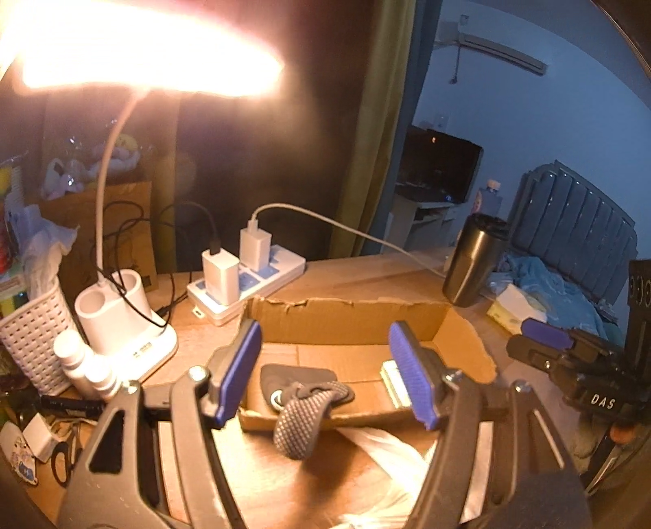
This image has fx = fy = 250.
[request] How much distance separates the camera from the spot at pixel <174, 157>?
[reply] 0.316 m.
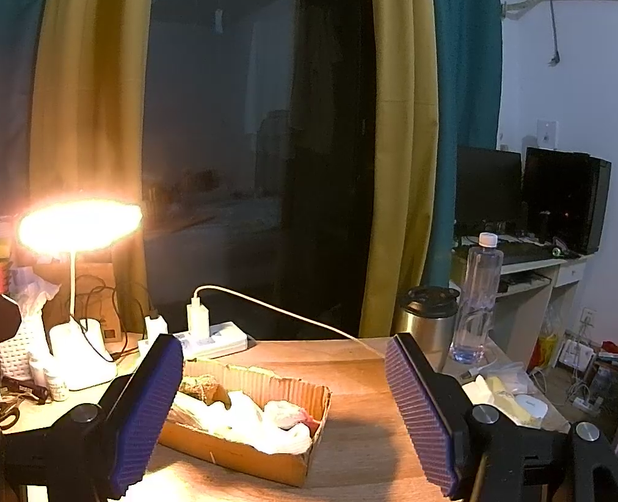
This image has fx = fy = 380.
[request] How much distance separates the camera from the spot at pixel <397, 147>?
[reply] 1.010 m.
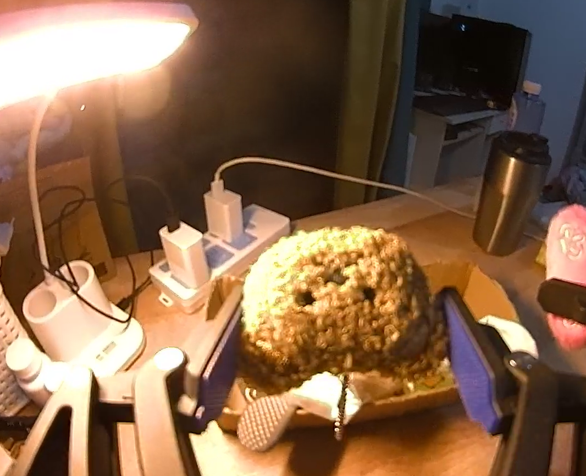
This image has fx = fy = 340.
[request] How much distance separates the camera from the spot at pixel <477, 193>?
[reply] 0.569 m.
